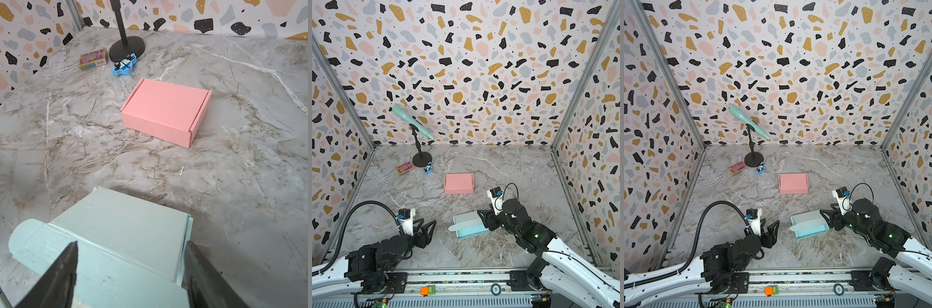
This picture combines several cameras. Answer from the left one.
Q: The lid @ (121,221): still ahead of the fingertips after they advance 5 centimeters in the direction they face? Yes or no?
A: yes
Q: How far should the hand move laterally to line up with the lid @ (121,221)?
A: left: 0.9 centimeters
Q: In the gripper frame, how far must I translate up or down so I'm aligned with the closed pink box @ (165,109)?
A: up: 0.7 centimeters
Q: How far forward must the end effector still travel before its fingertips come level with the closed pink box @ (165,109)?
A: around 26.7 centimeters
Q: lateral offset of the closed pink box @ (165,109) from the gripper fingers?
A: right: 7.1 centimeters
